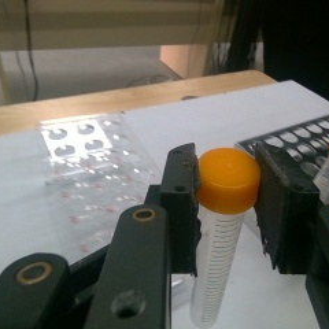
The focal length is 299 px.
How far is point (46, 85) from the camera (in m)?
1.780
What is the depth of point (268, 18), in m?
1.443
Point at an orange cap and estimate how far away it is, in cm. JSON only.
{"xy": [228, 177], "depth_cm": 9.1}
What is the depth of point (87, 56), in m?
2.188
